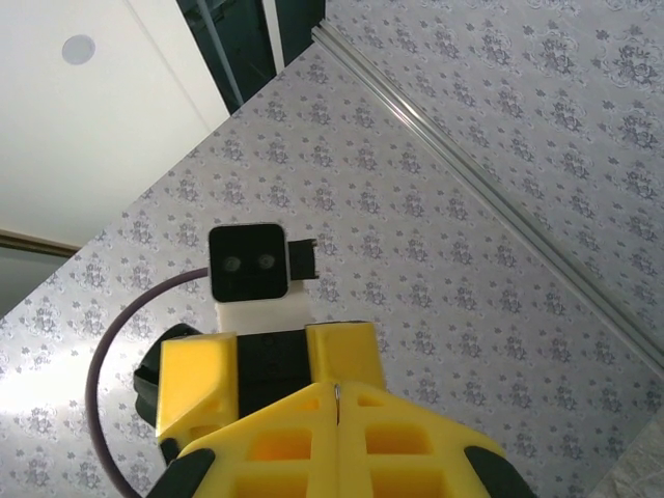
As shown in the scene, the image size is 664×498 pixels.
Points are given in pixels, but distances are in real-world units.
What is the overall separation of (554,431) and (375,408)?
0.83 m

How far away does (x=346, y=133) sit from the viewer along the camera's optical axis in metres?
0.81

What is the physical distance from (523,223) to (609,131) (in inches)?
11.40

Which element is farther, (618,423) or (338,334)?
(618,423)

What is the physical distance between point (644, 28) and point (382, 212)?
471 millimetres

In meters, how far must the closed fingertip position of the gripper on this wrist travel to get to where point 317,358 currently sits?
0.04

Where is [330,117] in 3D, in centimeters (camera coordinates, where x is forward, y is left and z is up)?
(81.1, 0.6, 26.4)

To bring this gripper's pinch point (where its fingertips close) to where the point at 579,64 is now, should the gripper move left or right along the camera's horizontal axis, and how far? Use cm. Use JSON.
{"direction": "right", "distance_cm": 28.5}

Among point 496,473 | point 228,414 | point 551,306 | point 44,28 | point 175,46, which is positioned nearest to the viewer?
point 496,473

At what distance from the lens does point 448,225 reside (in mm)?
788

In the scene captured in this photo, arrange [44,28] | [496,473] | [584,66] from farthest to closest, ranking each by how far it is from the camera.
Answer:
[44,28] → [584,66] → [496,473]

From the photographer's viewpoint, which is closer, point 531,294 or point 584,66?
point 584,66

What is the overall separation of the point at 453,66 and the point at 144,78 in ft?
6.61

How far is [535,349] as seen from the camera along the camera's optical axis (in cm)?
76.0

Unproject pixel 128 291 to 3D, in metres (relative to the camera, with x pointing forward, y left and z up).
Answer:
(0.747, 0.380, -0.077)

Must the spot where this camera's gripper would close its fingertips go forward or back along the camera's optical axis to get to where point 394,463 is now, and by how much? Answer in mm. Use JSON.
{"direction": "back", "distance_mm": 34}

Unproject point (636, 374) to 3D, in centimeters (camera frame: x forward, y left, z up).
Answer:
(76.1, -57.6, -23.7)

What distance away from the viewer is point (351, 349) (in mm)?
143

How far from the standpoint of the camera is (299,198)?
0.79 meters

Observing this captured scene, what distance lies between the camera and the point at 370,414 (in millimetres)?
75

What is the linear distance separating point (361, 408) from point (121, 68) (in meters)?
2.35

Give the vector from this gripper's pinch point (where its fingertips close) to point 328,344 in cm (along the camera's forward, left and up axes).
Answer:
(4.4, 0.3, 0.3)

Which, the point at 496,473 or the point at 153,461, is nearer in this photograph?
the point at 496,473

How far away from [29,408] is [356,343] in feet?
2.70

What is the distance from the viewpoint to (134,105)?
2217 mm

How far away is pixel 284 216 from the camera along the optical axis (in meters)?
0.78

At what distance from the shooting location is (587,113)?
0.51 meters
